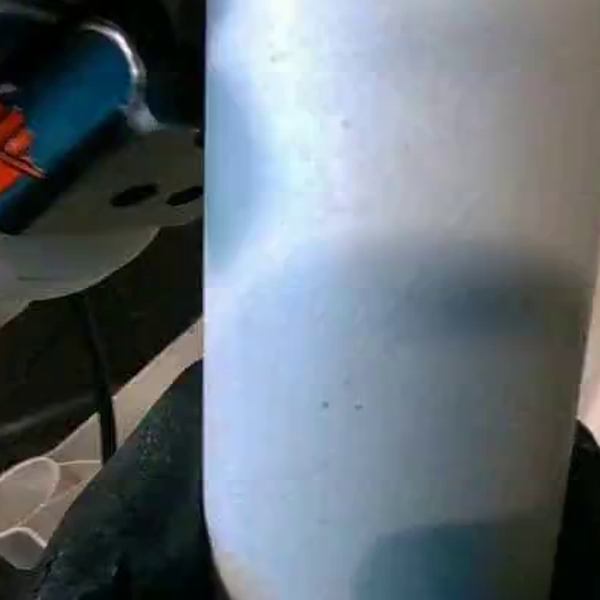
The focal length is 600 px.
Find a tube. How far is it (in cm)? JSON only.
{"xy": [410, 140], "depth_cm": 5.4}
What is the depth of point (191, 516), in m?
0.07
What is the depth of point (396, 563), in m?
0.06
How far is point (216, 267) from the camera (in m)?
0.07
